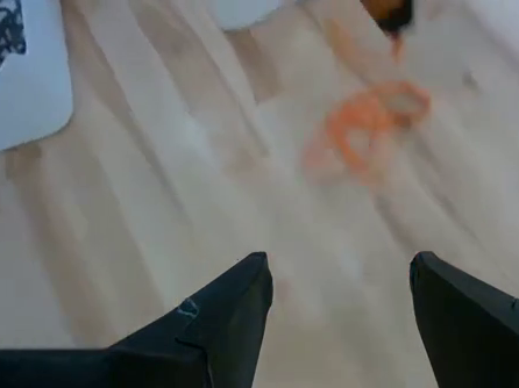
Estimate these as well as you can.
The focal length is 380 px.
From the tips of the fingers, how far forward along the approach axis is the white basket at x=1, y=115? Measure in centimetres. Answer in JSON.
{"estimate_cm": 21.5}
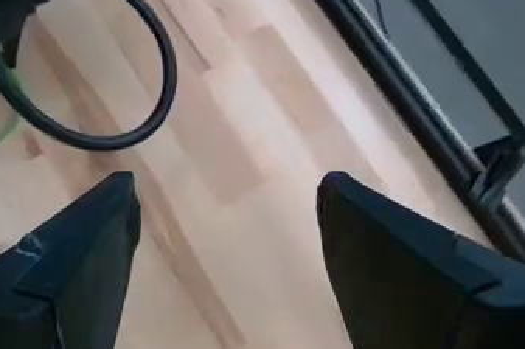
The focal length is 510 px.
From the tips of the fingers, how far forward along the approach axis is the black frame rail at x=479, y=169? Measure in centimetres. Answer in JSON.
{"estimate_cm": 27.3}
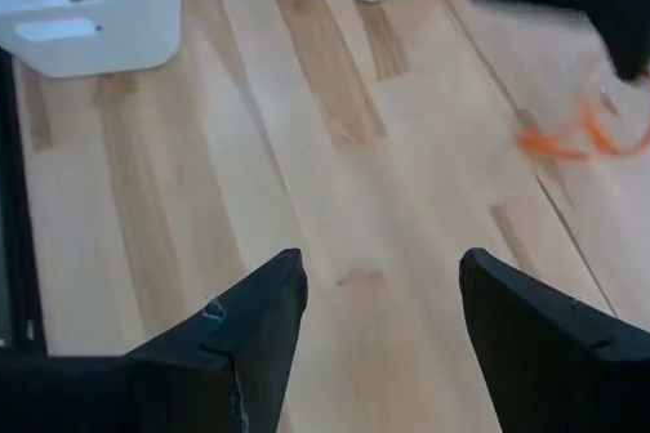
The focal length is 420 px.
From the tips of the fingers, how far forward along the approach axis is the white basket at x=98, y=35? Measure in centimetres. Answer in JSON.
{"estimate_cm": 23.4}
